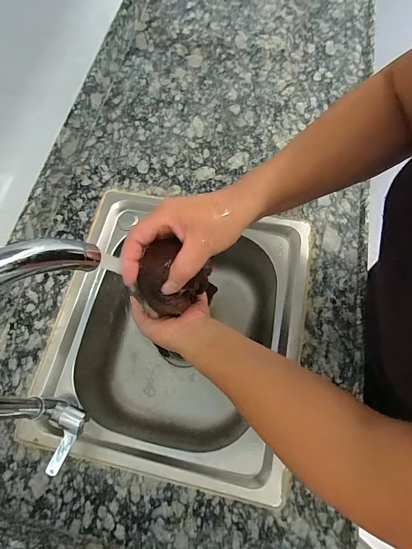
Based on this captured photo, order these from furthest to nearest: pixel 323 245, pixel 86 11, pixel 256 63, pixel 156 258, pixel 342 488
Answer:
pixel 86 11, pixel 256 63, pixel 323 245, pixel 156 258, pixel 342 488

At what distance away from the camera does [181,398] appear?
0.596 metres

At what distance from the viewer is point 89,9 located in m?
1.217

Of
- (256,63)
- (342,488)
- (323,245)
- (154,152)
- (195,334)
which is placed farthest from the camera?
(256,63)

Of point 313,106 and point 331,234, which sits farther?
point 313,106

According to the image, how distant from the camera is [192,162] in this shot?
61.3 centimetres

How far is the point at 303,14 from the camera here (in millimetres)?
752

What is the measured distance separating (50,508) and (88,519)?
0.051 metres

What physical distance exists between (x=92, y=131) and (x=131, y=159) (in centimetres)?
11.0

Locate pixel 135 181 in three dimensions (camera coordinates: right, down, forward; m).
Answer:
(-0.131, -0.171, 0.597)

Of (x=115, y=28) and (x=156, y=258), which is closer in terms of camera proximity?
(x=156, y=258)

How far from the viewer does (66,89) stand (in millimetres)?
1473

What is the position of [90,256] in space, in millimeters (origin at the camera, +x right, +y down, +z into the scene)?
(-91, -14, 254)

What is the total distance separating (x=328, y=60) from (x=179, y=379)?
721 millimetres

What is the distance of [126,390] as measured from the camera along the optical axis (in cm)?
58.6

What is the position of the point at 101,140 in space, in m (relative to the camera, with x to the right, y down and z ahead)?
(-0.205, -0.264, 0.637)

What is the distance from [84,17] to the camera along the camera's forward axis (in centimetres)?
124.6

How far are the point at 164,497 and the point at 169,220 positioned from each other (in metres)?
0.353

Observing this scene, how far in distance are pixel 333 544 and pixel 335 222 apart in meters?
0.445

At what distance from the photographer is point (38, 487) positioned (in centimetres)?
41.9

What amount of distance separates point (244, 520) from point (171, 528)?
0.296ft

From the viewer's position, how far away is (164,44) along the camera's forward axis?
73.7 cm
